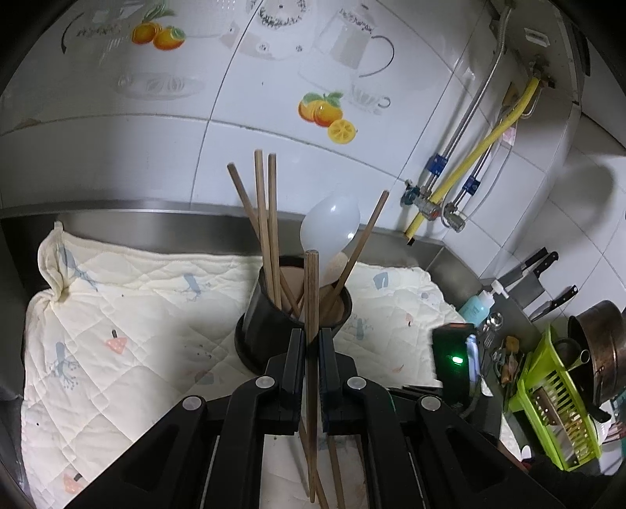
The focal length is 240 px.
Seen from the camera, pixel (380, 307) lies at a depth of 457 mm.
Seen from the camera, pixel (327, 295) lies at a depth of 278 mm.
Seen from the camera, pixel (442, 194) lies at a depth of 457 mm.
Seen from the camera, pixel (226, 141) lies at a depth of 244 mm.
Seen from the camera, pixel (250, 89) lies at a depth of 209 mm.
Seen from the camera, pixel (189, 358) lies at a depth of 238 mm.
